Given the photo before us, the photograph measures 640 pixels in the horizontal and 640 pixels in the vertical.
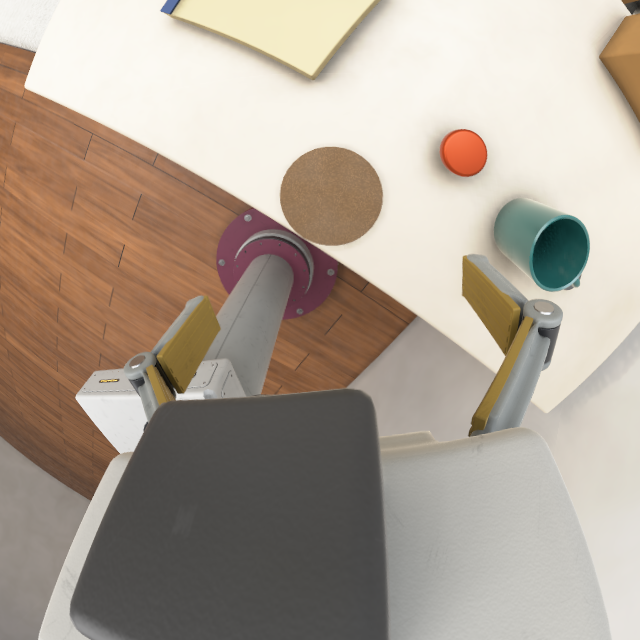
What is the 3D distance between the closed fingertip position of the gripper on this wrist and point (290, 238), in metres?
0.946

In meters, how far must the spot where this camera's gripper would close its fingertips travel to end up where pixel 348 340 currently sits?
1.244

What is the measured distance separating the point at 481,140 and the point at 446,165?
0.049 metres

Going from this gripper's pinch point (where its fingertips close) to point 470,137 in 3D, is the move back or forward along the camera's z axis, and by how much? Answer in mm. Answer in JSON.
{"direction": "forward", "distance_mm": 84}

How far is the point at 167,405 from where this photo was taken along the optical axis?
4.0 centimetres

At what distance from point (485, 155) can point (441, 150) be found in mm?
48

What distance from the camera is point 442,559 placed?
0.105 ft

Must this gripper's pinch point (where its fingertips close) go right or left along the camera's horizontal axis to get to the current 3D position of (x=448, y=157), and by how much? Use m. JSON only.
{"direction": "right", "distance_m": 0.122}

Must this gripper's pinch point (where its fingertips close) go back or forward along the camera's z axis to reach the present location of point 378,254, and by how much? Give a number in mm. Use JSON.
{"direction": "forward", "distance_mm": 196}

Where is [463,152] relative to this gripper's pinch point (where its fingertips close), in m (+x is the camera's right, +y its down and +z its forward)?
(0.138, -0.155, 0.094)

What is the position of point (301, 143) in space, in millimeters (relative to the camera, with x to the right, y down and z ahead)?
(-20, -191, 304)

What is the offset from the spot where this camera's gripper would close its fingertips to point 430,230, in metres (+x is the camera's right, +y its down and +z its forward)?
(0.123, -0.091, 0.175)

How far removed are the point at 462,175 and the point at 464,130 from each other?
49mm

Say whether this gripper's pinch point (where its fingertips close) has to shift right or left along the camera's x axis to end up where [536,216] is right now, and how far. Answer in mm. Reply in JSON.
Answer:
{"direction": "right", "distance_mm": 213}

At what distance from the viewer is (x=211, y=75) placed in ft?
0.856

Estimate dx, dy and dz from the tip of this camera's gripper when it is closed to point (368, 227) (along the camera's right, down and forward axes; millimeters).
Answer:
(48, -91, 176)

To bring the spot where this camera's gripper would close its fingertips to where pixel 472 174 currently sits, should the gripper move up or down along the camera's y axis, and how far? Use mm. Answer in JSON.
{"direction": "up", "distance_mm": 136}

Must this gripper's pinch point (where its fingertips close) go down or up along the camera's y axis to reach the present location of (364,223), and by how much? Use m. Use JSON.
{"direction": "up", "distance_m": 0.095}

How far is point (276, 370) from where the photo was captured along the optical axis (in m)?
1.523

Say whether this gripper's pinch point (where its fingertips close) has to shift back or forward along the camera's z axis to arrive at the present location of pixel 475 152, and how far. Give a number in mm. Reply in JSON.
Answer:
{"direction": "forward", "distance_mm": 92}
